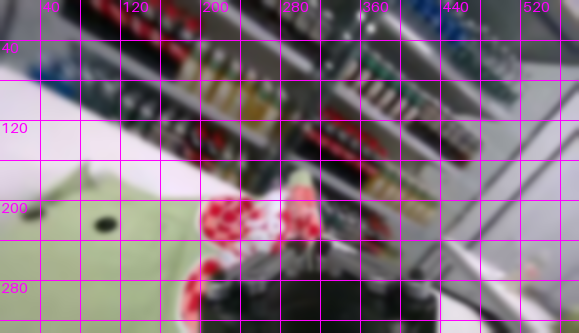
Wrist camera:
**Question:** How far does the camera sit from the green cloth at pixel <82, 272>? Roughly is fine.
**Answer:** roughly 25 centimetres

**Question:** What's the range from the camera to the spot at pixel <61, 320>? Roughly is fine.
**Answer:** roughly 22 centimetres

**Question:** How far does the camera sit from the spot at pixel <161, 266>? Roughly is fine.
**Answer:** roughly 30 centimetres

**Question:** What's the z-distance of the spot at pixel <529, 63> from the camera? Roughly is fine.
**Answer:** roughly 157 centimetres

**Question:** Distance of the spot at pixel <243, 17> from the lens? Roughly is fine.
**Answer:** roughly 108 centimetres

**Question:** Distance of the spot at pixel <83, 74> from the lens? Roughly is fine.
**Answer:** roughly 111 centimetres

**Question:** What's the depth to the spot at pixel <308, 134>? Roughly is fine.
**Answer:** roughly 132 centimetres

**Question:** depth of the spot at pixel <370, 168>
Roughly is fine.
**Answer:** roughly 143 centimetres

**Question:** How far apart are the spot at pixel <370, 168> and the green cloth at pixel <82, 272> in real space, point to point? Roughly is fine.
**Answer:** roughly 131 centimetres

